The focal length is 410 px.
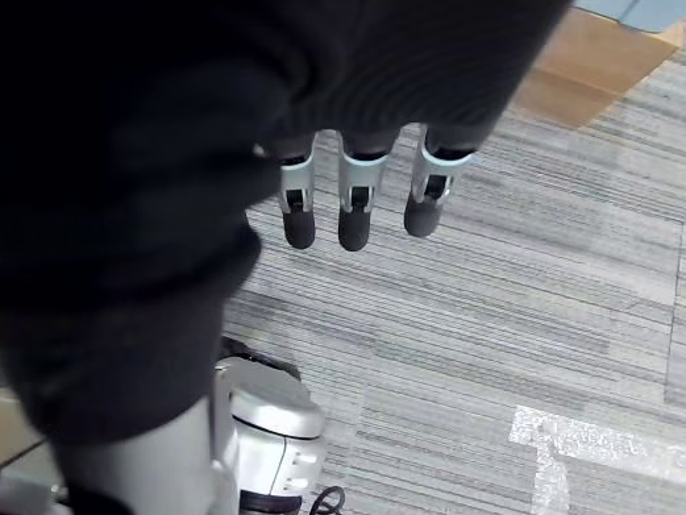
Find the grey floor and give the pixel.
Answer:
[526, 344]

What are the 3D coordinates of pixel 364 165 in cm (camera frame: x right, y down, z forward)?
(0.8, -4.0, 18.7)

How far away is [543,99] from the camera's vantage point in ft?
2.558

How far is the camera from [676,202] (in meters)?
0.812

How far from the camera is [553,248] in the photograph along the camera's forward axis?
0.748 metres

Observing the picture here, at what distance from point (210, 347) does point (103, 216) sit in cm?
4.3

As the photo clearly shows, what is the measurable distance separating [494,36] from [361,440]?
607 millimetres

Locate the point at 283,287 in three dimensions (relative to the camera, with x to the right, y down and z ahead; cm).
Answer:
(-9.2, 4.7, 63.4)

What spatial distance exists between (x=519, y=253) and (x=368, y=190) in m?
0.599

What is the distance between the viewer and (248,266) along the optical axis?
0.083 m

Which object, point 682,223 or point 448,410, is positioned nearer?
point 448,410

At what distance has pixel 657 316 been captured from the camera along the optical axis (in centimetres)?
74.8

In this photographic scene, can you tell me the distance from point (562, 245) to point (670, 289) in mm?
198

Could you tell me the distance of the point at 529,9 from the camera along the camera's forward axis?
7.3cm

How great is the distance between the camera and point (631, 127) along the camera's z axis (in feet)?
2.737

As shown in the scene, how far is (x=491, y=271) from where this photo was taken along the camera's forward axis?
717 mm

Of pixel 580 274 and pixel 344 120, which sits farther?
pixel 580 274

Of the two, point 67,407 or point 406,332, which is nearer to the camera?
point 67,407
